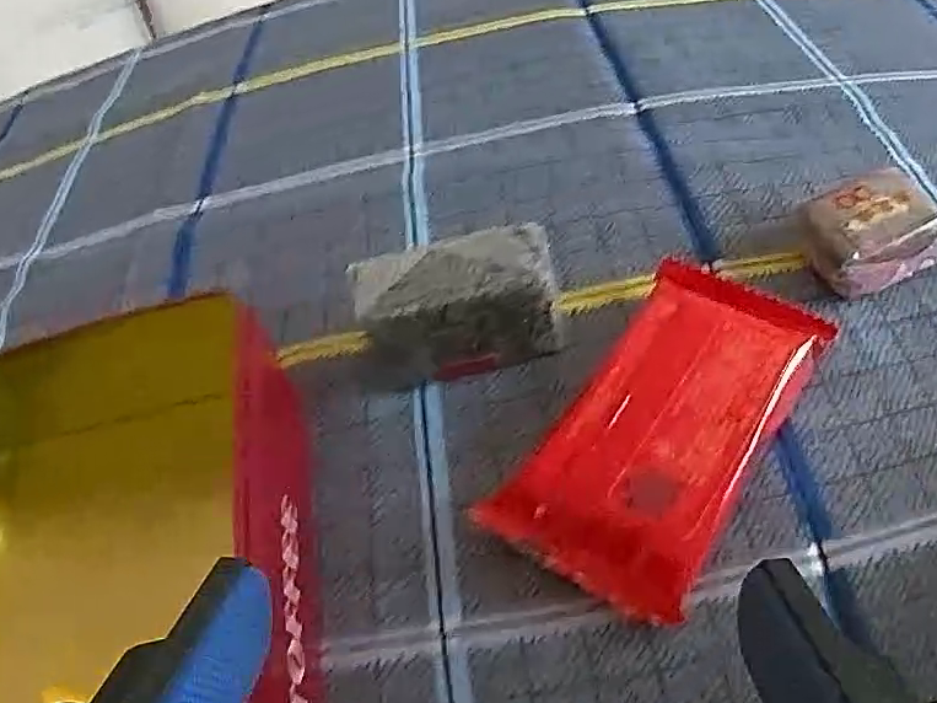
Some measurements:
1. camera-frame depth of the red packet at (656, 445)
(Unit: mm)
200 millimeters
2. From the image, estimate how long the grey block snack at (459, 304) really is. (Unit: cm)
6.0 centimeters
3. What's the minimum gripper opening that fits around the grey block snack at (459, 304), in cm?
4.2 centimeters
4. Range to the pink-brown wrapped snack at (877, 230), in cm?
22.6 centimeters
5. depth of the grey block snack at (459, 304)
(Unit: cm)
21.8 centimeters
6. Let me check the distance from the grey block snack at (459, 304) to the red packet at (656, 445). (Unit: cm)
6.9 centimeters
